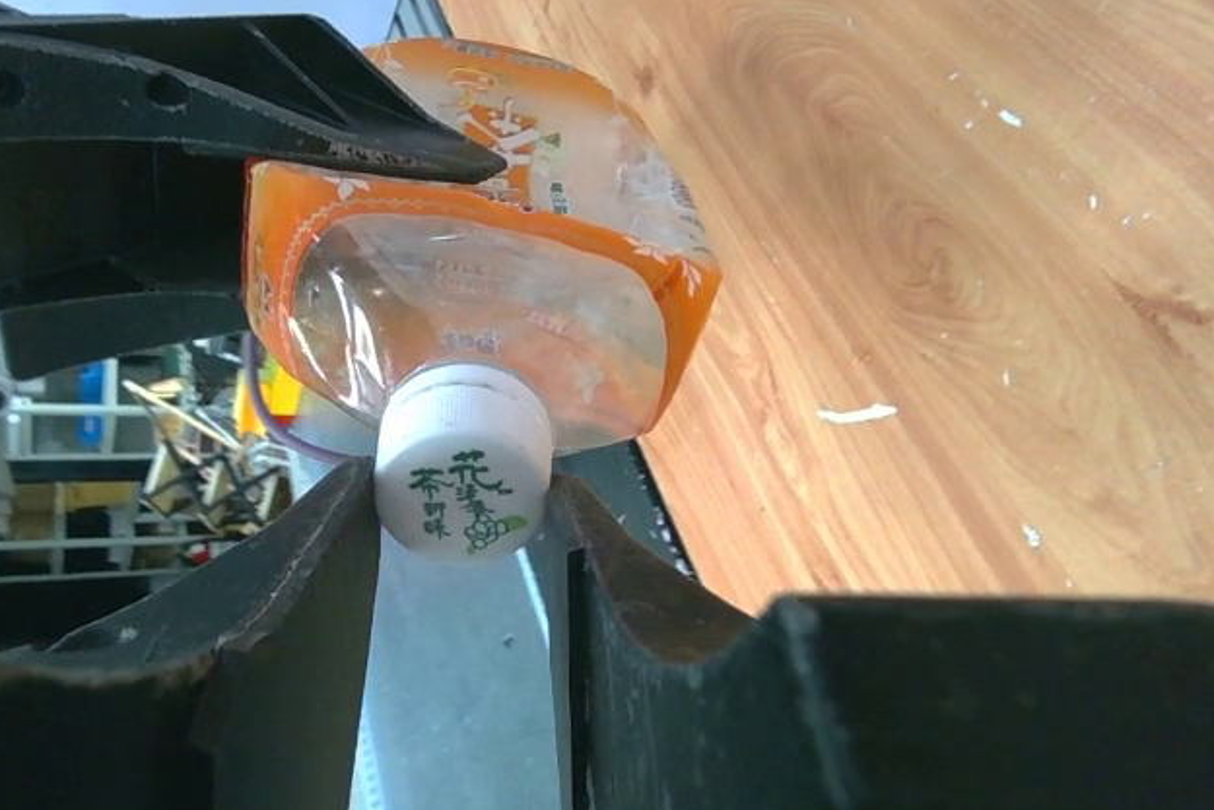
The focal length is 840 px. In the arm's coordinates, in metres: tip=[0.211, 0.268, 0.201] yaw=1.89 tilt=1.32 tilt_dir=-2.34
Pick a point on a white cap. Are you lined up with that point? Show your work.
White cap: pixel (465, 434)
Where the gripper would land if it went straight down: (1055, 486)
Gap right in the image ≈ 0.016 m (measured in the arm's xy plane; from this camera angle, the point appears left of the landing spot)
Gap up in the image ≈ 0.007 m
Image right, in the arm's axes = (cos(yaw), sin(yaw)) = (cos(1.89), sin(1.89)) = (-0.314, 0.949)
Image up, in the arm's axes = (-sin(yaw), cos(yaw)) = (-0.949, -0.314)
Move = gap right × image right + gap up × image up = 0.016 × (-0.314, 0.949) + 0.007 × (-0.949, -0.314) = (-0.012, 0.013) m
Goal = tip + move = (0.211, 0.268) + (-0.012, 0.013) = (0.199, 0.281) m
Length of the move = √((-0.012)² + 0.013²) = 0.018 m
Lined up (within 0.02 m)? 0.018 < 0.02, so yes
